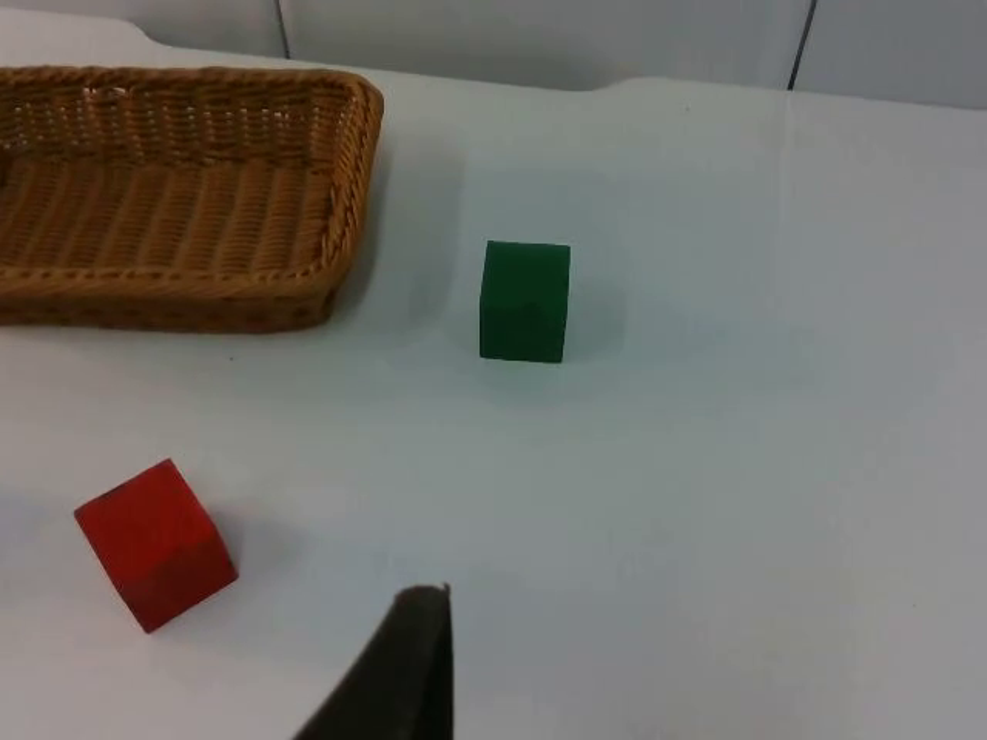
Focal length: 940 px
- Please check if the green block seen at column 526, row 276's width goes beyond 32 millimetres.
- yes
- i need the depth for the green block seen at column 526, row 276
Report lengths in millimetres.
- about 521 millimetres
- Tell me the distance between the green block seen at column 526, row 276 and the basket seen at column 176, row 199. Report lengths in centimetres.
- about 25.5 centimetres
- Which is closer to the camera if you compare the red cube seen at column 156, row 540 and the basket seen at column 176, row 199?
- the red cube
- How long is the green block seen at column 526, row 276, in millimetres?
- about 66 millimetres
